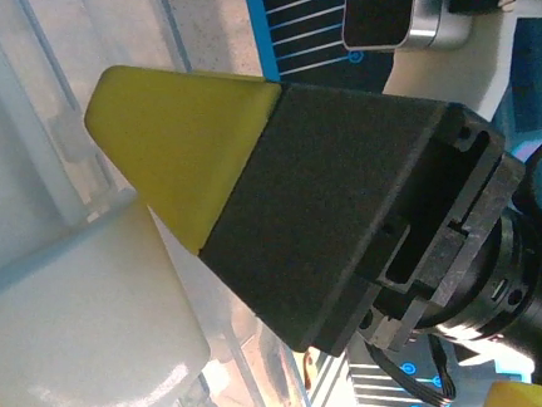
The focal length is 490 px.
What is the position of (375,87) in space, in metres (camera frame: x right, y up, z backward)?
(0.120, 0.134, -0.584)

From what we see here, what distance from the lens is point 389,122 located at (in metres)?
0.093

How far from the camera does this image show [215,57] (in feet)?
1.536

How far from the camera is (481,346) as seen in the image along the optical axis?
0.181 metres

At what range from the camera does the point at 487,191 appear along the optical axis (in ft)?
0.385

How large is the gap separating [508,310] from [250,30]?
1.458 feet

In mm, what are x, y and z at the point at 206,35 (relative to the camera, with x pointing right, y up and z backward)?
(-61, 155, -457)

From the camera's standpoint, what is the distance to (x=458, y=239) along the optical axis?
12.0 cm

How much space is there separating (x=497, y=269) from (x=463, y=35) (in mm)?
73

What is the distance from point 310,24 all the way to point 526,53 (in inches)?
9.05

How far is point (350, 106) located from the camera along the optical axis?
96 millimetres

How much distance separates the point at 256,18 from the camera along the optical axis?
0.581 metres

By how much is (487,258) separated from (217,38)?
382mm

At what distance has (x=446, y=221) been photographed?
112 millimetres

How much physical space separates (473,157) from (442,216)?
1.4 centimetres

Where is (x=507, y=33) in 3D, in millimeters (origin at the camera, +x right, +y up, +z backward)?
(70, 50, -152)

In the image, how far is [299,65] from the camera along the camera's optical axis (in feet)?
2.000
